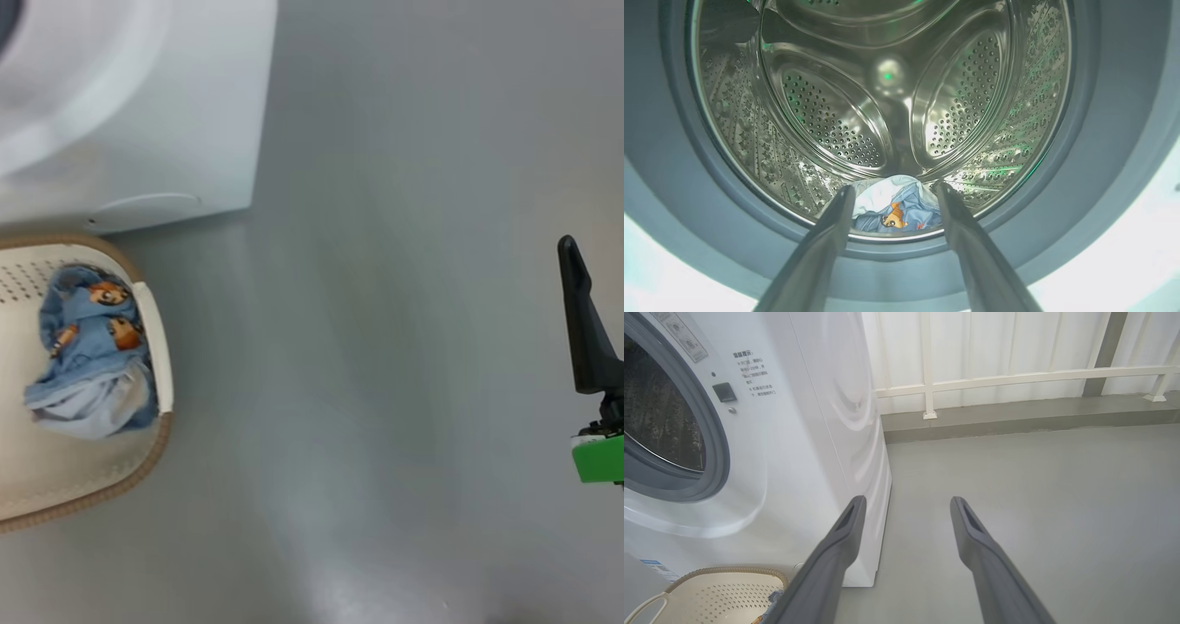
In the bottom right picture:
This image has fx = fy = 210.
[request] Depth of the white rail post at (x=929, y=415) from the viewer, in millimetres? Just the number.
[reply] 1131
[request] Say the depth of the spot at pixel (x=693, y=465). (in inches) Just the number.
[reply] 17.1
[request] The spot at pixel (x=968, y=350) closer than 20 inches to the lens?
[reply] No.
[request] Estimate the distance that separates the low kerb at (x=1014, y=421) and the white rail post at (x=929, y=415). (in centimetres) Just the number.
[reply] 41.3
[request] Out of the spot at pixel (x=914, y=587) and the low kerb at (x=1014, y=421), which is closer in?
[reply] spot at pixel (x=914, y=587)
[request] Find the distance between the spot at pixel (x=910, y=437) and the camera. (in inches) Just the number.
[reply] 43.1
